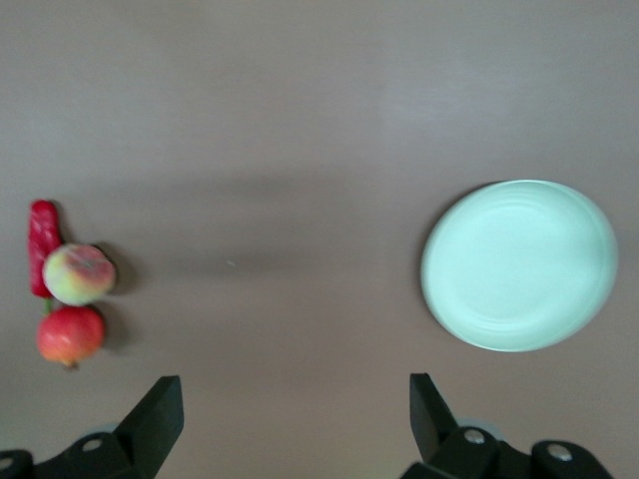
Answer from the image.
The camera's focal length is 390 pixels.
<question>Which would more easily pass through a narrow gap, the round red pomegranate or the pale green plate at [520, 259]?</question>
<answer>the round red pomegranate</answer>
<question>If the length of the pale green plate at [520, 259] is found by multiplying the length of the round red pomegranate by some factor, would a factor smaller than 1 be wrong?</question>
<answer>yes</answer>
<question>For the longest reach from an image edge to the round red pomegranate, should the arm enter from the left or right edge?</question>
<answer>right</answer>
